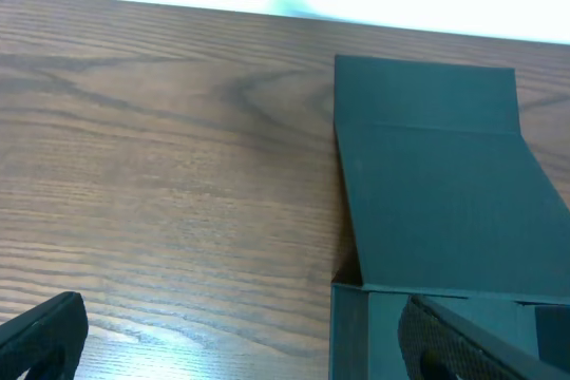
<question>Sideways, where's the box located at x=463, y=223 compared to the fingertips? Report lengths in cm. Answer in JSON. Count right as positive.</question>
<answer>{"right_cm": 19.1}</answer>
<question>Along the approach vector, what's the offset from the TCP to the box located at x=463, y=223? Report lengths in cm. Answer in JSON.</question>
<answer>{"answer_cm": 17.7}</answer>
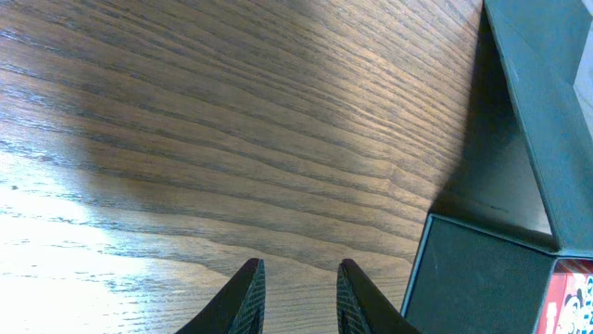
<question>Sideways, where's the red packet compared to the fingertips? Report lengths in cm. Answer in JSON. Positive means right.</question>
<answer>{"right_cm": 17.0}</answer>
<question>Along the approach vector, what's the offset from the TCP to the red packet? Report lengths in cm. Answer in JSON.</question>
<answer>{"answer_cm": 5.8}</answer>
